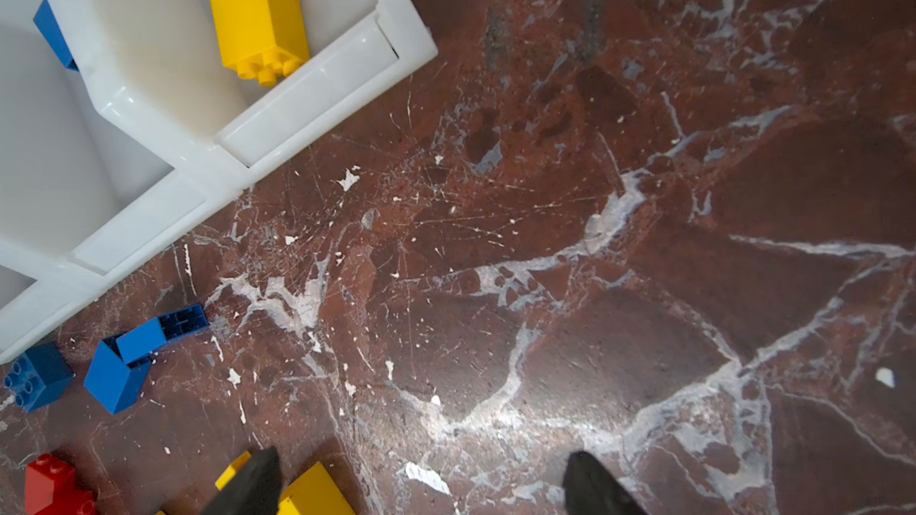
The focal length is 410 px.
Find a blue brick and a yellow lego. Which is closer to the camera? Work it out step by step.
Blue brick: pixel (39, 377), depth ≈ 29.6 cm
Yellow lego: pixel (255, 1), depth ≈ 19.5 cm
Depths: 19.5 < 29.6
Closer: yellow lego
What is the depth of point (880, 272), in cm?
15.9
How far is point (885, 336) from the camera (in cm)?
16.0
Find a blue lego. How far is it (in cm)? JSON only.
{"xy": [186, 321], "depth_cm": 25.5}
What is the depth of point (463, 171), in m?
0.21
